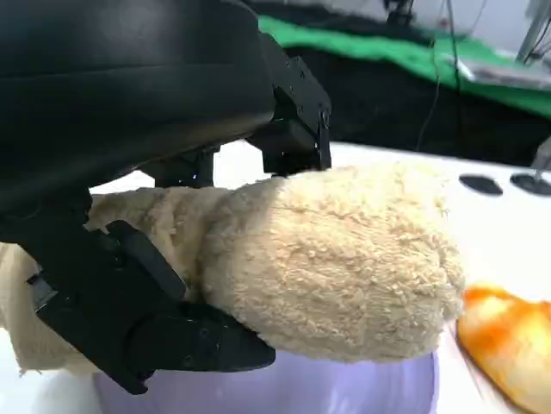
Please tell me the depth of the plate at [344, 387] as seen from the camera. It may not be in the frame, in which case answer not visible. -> Around 17.7 centimeters
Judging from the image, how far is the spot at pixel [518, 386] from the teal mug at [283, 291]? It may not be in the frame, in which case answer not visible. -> not visible
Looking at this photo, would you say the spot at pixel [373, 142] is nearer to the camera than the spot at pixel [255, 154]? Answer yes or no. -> No
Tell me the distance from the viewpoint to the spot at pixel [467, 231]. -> Around 32.3 centimeters
